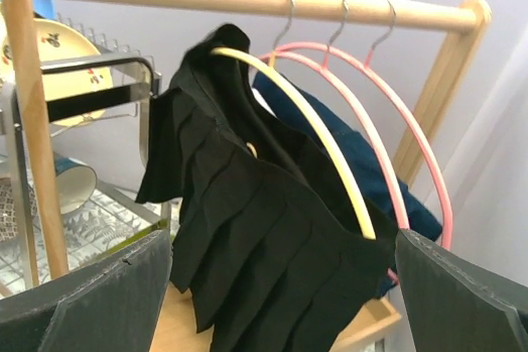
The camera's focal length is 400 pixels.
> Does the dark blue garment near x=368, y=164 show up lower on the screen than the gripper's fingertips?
No.
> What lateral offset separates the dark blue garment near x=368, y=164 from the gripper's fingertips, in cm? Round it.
From here, 10 centimeters right.
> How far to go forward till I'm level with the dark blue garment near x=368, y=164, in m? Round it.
The dark blue garment near x=368, y=164: 0.25 meters.
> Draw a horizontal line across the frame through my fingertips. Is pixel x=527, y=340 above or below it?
Pixel x=527, y=340 appears below the fingertips in the frame.
